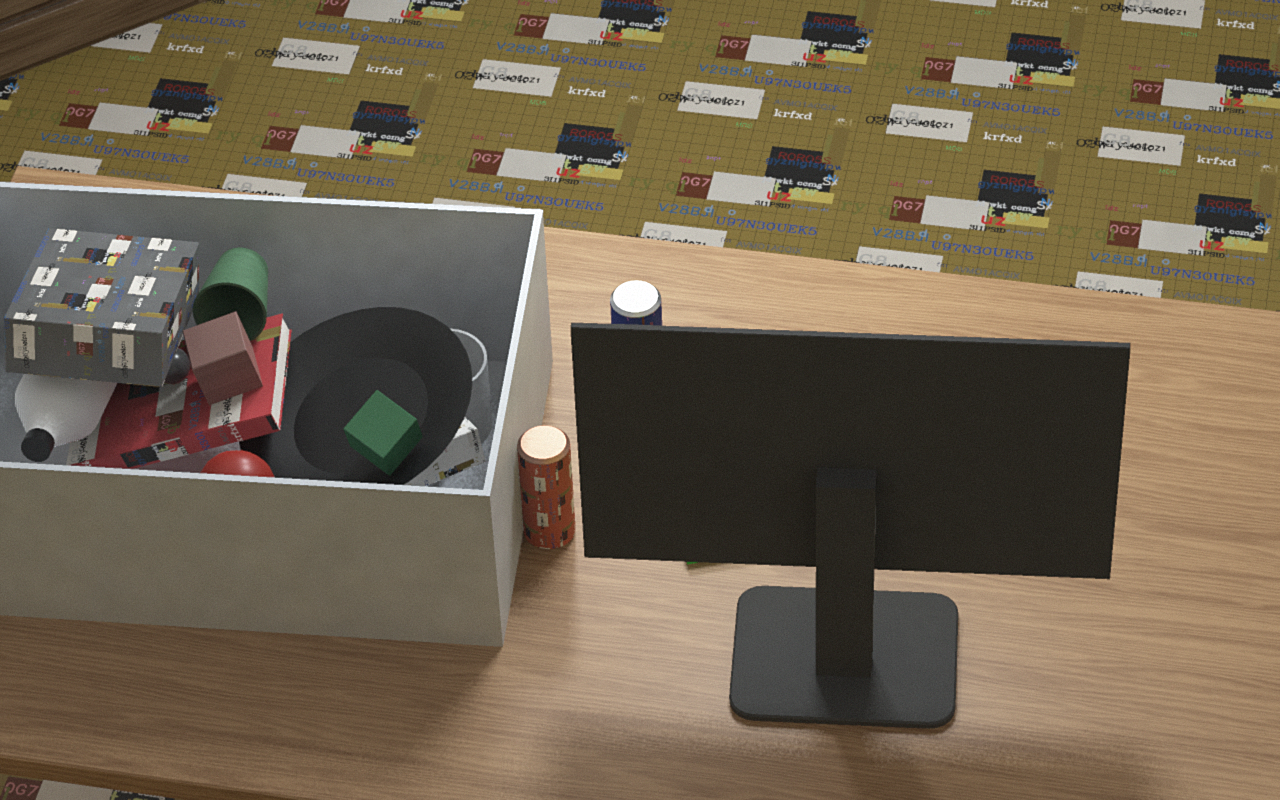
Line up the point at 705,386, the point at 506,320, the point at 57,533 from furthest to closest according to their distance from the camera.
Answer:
the point at 506,320 → the point at 57,533 → the point at 705,386

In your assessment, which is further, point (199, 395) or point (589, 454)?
point (199, 395)

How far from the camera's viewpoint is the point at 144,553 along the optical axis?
3.678 meters

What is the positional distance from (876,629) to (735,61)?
5.647ft

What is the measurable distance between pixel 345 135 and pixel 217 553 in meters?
1.611

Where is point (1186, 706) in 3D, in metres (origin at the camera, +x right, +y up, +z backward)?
(0.530, -0.297, -3.641)

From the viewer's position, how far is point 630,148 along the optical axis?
5.155m

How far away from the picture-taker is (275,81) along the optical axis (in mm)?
5277

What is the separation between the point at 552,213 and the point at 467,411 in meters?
1.235

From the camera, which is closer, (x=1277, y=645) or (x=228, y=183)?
(x=1277, y=645)

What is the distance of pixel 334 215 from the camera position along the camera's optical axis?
3867 mm

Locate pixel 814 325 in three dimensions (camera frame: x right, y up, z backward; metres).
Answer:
(0.187, 0.080, -4.023)

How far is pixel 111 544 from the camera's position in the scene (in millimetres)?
3673

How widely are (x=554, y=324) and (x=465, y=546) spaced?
1.572ft

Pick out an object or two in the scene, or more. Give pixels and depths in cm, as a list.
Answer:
- box [102, 307]: 371.7 cm
- block [222, 358]: 373.2 cm

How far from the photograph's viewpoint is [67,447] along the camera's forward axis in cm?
392.6

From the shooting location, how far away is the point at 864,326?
402.0 cm

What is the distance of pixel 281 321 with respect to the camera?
3842 mm
